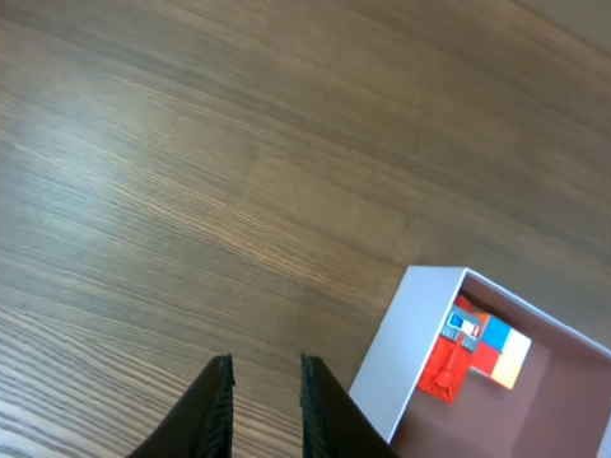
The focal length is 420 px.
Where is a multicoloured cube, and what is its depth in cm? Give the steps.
Location: (503, 347)
Opposite edges: (484, 374), (506, 324)
Size in pixels = sqrt((506 - 484)^2 + (374 - 324)^2) = 55 px
True size: about 4.9 cm
Distance = focal length * true size / size in pixels = 420 * 4.9 / 55 = 37.4 cm
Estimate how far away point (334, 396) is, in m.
0.072
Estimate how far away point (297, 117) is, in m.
0.406
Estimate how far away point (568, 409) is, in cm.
38.8
